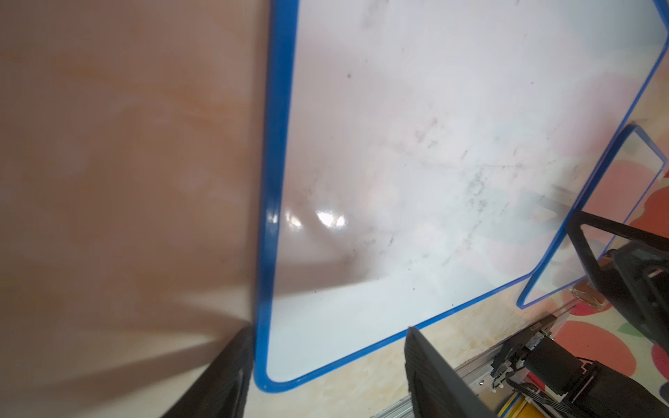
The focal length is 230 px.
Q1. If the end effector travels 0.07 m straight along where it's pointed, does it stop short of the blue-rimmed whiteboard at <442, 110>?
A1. no

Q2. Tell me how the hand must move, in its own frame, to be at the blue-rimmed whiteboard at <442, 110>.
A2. 4.2 cm to the right / 7.8 cm up / 3.0 cm forward

